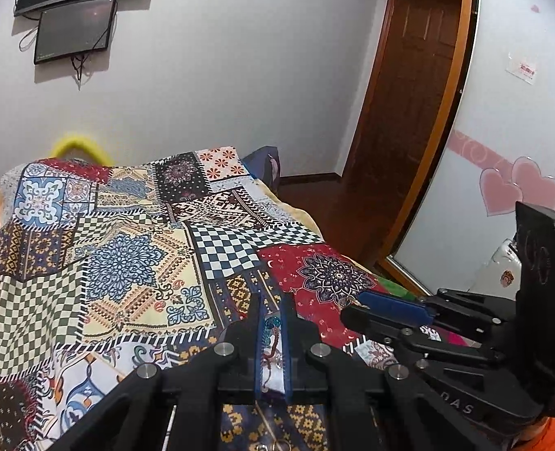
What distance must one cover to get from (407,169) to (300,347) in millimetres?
1868

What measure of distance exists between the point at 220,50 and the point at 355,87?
1.203 metres

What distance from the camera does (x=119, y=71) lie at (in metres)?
0.883

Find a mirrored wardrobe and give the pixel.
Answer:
(519,137)

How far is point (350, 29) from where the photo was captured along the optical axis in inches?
56.26

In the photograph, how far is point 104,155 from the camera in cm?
107.5

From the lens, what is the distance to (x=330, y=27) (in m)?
1.349

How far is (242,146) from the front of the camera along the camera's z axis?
159.2cm

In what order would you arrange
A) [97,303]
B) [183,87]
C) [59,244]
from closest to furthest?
[97,303] < [59,244] < [183,87]

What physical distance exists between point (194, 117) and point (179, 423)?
4.857ft

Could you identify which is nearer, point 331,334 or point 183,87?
point 331,334

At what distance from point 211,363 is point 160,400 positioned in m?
0.022

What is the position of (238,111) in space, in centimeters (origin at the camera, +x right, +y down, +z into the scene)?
(-23.7, -70.5, 142.5)

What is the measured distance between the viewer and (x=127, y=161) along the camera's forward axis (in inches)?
46.78

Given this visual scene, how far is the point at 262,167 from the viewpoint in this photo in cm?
147.3

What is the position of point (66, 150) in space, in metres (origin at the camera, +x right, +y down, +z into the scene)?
(-1.067, -0.399, 0.899)

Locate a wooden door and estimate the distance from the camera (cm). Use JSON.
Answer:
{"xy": [408, 117], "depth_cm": 153.4}

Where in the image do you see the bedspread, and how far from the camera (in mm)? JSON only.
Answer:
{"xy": [122, 260], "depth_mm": 305}

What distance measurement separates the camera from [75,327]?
0.203 m

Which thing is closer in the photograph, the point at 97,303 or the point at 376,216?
the point at 97,303
